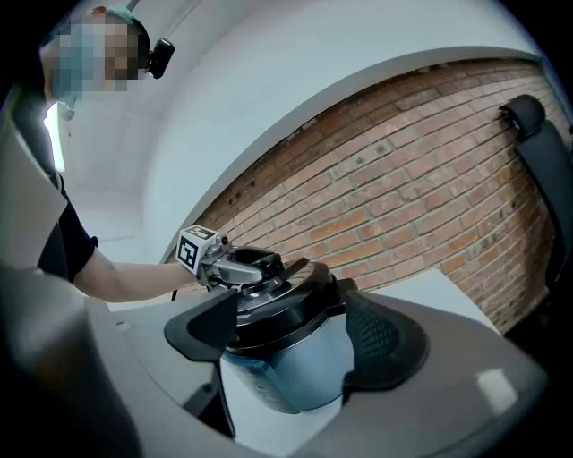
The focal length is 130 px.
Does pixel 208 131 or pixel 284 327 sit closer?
pixel 284 327

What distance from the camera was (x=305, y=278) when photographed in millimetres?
207

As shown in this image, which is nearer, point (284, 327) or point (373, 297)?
point (373, 297)

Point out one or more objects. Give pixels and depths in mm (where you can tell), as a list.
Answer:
- rice cooker (287, 367)
- lid (289, 306): 150 mm

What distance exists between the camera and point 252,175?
2.073 ft

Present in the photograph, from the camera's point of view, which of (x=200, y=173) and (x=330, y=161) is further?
(x=200, y=173)

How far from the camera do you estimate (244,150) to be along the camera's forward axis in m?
0.468

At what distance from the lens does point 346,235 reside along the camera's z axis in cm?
46.2

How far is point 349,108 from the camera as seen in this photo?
39.2 centimetres

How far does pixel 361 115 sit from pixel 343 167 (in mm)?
221

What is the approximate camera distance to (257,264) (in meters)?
0.243

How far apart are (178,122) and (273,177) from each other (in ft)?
3.664

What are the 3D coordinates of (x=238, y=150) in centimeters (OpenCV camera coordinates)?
(-19.5, -30.1, 47.8)

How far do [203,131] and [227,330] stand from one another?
0.909 meters

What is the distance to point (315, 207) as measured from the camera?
50.5cm

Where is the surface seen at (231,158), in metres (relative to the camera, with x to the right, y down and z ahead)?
(-0.233, -0.280, 0.501)

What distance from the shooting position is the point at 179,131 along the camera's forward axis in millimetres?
772

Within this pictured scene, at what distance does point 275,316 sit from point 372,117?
634 millimetres
